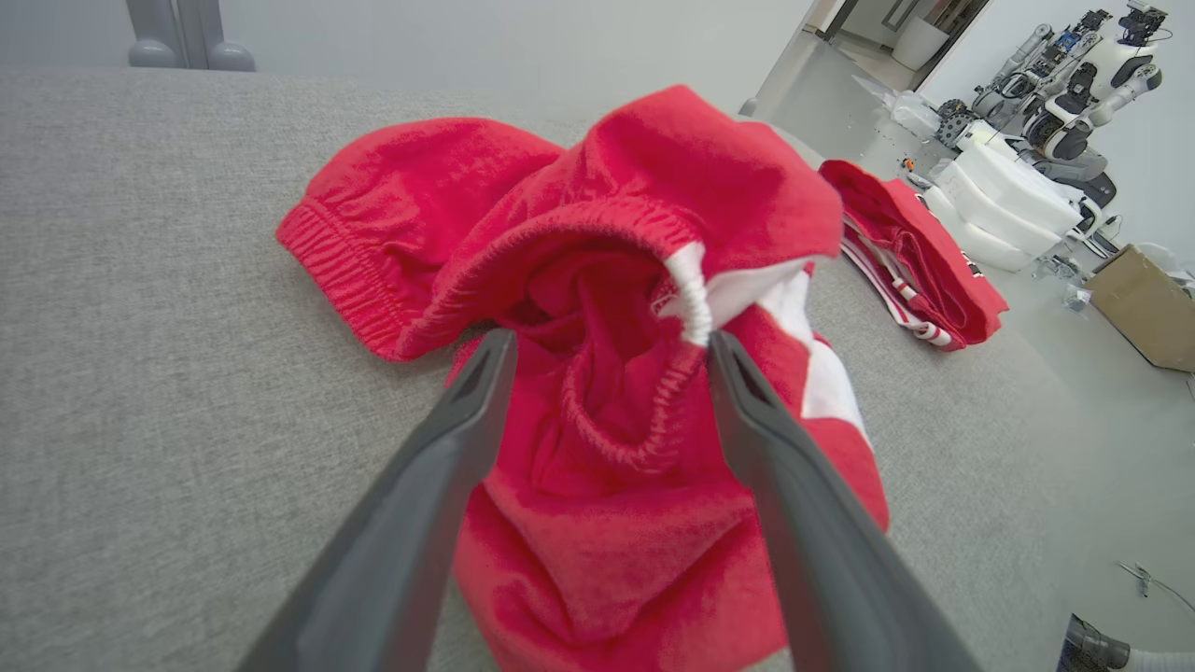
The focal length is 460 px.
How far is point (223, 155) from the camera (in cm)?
18.8
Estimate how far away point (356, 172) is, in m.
0.148
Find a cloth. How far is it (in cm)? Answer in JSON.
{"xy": [944, 301], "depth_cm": 30.7}
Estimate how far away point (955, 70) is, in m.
3.250
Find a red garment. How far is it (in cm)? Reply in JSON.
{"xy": [616, 547], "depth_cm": 10.0}
